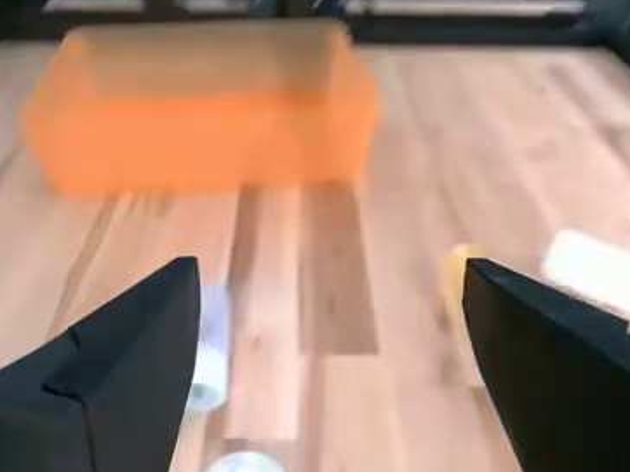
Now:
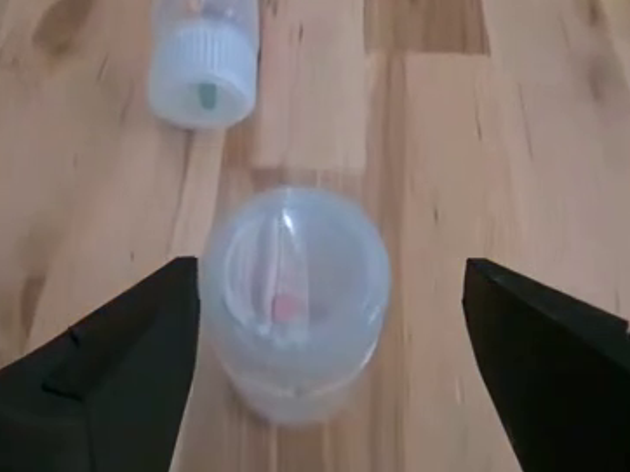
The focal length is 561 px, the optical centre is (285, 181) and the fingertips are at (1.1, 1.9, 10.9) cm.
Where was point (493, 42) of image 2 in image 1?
[381, 346]
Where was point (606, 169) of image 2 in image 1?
[451, 434]
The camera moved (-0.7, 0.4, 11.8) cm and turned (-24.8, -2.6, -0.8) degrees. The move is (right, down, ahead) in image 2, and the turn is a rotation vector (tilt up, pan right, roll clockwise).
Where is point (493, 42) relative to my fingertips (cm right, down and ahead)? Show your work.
Same point in image 1: (381, 346)
Lens distortion: small
With the camera's turn undone = (381, 346) rotated by (24.8, 2.6, 0.8) degrees = (404, 100)
Disparity in x = 404 - 493 = -89 px
Pixels from centre = 404 - 285 = 119 px
Depth = (focal length * move right - pixels from centre * move ahead) / disparity = (561 * (-0.7) - 119 * 11.8) / (-89) = (-392.7 - 1404.2) / (-89) = -1796.9 / (-89) = 20.2 cm
Right of the camera = (x - centre x) * depth / focal length = (493 - 285) * 20.2 / 561 = 7.5 cm
Down from the camera = (y - centre y) * depth / focal length = (42 - 181) * 20.2 / 561 = -5.0 cm
From the fingertips = (right, down, depth) - fingertips = (7.5, -5.0, 20.2) - (1.1, 1.9, 10.9) = (6.4, -6.9, 9.3) cm
Between the fingers? no
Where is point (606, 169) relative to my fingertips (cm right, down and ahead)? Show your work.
Same point in image 1: (451, 434)
Lens distortion: small
With the camera's turn undone = (451, 434) rotated by (24.8, 2.6, 0.8) degrees = (461, 180)
Disparity in x = 461 - 606 = -145 px
Pixels from centre = 461 - 285 = 176 px
Depth = (focal length * move right - pixels from centre * move ahead) / disparity = (561 * (-0.7) - 176 * 11.8) / (-145) = (-392.7 - 2076.8) / (-145) = -2469.5 / (-145) = 17.0 cm
Right of the camera = (x - centre x) * depth / focal length = (606 - 285) * 17.0 / 561 = 9.7 cm
Down from the camera = (y - centre y) * depth / focal length = (169 - 181) * 17.0 / 561 = -0.4 cm
From the fingertips = (right, down, depth) - fingertips = (9.7, -0.4, 17.0) - (1.1, 1.9, 10.9) = (8.6, -2.3, 6.1) cm
Between the fingers? no
